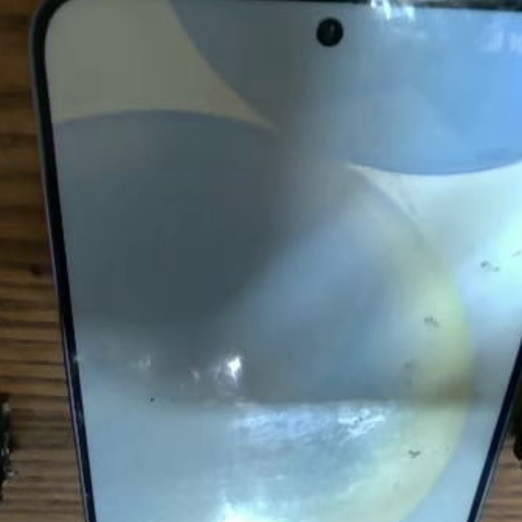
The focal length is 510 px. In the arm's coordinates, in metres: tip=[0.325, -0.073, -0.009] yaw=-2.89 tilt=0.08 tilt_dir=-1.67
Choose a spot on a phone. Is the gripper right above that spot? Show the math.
Phone: at (317, 142)
Spot straight below the gripper: (246, 433)
Gap right in the image ~ 0.009 m
Gap up in the image ~ 0.055 m
Image right, in the arm's axes = (cos(yaw), sin(yaw)) = (cos(-2.89), sin(-2.89)) = (-0.969, -0.249)
Image up, in the arm's axes = (-sin(yaw), cos(yaw)) = (0.249, -0.969)
Move = gap right * image right + gap up * image up = 0.009 * (-0.969, -0.249) + 0.055 * (0.249, -0.969) = (0.005, -0.056) m
Target = tip + move = (0.325, -0.073) + (0.005, -0.056) = (0.330, -0.129) m
Distance to move = sqrt(0.005**2 + (-0.056)**2) = 0.056 m
Lined up (within 0.02 m)? 0.056 >= 0.02, so no
